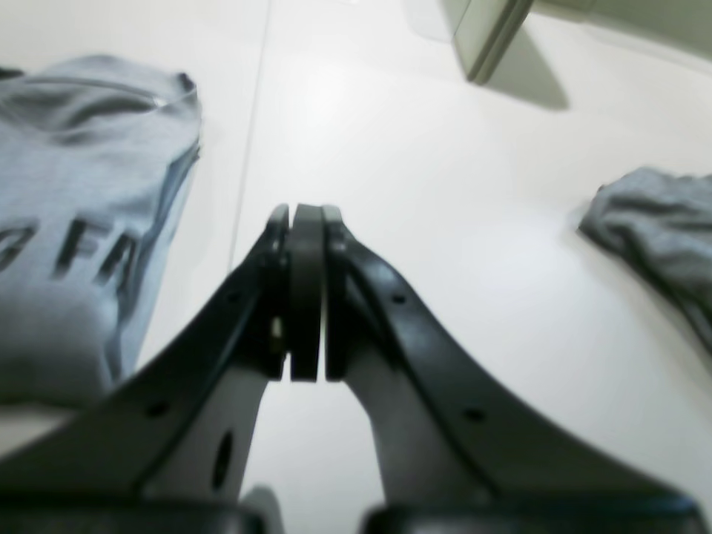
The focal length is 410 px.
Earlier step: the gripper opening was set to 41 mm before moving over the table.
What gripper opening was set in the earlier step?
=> The gripper opening was set to 41 mm.
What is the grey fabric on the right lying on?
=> A white surface
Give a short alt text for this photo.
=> A black gripper reaches over a white surface with grey fabric on the left and right.
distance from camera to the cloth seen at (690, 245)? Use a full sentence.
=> The cloth seen at (690, 245) has a depth from the camera of 296 millimeters.
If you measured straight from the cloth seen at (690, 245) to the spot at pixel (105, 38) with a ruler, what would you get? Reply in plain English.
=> Straight-line distance, the cloth seen at (690, 245) to the spot at pixel (105, 38): 469 millimeters.
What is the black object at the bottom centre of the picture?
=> It is the robot's or hand-held device's gripper, with its fingers pointing forward.
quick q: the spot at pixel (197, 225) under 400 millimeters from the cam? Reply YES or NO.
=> YES
